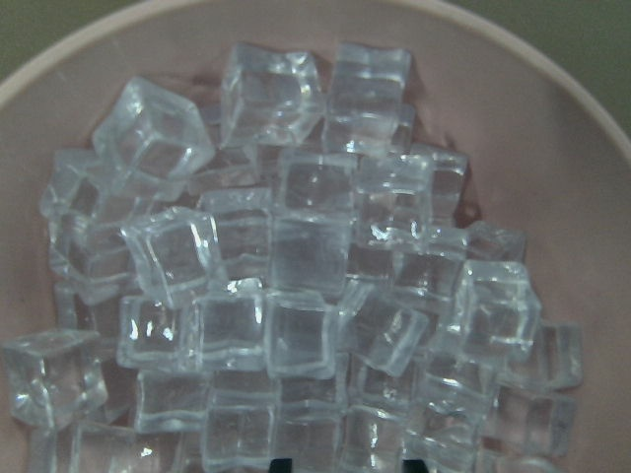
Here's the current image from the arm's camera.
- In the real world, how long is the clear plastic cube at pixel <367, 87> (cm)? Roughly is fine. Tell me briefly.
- End to end, the clear plastic cube at pixel <367, 87> spans about 3 centimetres.
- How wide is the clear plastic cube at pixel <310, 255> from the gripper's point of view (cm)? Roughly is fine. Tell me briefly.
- The clear plastic cube at pixel <310, 255> is roughly 2 centimetres across.
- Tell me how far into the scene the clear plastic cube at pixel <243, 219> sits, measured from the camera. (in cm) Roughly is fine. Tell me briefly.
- The camera is separated from the clear plastic cube at pixel <243, 219> by 14 centimetres.
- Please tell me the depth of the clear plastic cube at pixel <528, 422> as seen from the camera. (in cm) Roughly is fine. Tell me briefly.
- The distance between the lens and the clear plastic cube at pixel <528, 422> is 15 centimetres.
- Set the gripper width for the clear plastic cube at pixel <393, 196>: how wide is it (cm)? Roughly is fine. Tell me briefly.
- The real width of the clear plastic cube at pixel <393, 196> is roughly 2 centimetres.
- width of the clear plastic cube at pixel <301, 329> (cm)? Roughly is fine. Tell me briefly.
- In reality, the clear plastic cube at pixel <301, 329> is 2 centimetres wide.
